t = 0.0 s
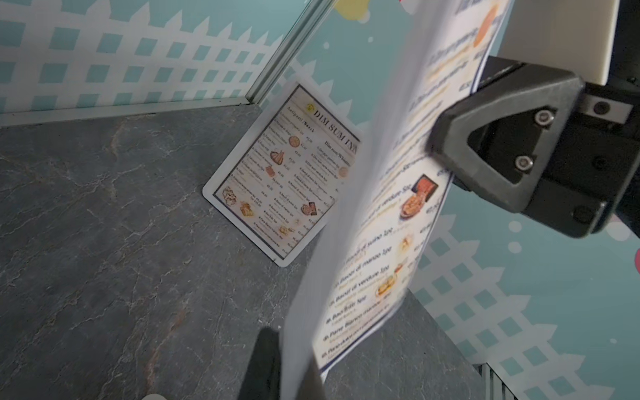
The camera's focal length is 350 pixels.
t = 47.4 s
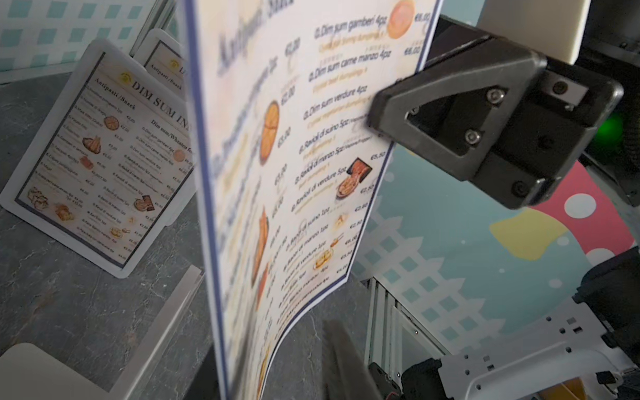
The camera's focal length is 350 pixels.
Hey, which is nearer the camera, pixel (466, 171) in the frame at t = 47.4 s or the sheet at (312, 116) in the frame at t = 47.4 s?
sheet at (312, 116) in the frame at t = 47.4 s
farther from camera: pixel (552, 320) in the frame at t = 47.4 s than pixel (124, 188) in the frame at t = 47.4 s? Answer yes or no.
yes
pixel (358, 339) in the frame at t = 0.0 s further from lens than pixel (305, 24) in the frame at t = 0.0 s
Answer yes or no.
no
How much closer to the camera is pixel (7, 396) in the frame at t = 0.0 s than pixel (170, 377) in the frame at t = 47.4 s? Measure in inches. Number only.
6.3
